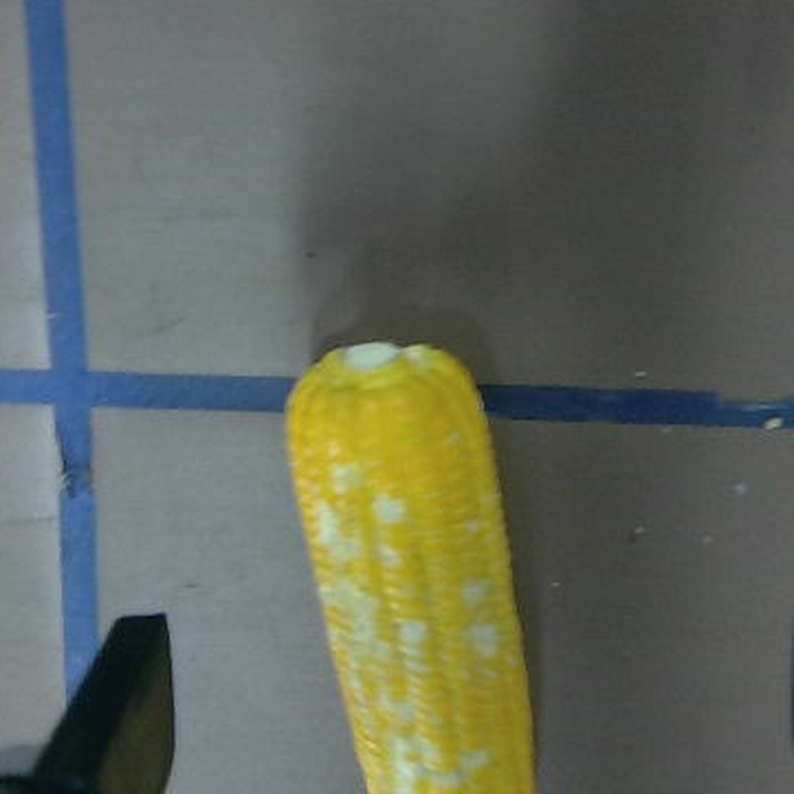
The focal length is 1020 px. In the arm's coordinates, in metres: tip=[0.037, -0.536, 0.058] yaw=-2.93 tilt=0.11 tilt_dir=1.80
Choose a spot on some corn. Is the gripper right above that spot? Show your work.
Corn: at (386, 425)
Where the gripper would land: (450, 463)
Error right in the picture ~ -0.014 m
Error up in the picture ~ 0.009 m
Picture right, in the arm's axes = (cos(yaw), sin(yaw)) = (cos(-2.93), sin(-2.93)) = (-0.978, -0.210)
Picture up, in the arm's axes = (-sin(yaw), cos(yaw)) = (0.210, -0.978)
Move = error right * picture right + error up * picture up = -0.014 * (-0.978, -0.210) + 0.009 * (0.210, -0.978) = (0.016, -0.006) m
New position = tip + move = (0.037, -0.536) + (0.016, -0.006) = (0.053, -0.542) m
Length of the move = sqrt(0.016**2 + (-0.006)**2) = 0.017 m
Lined up (within 0.02 m)? 0.017 < 0.02, so yes
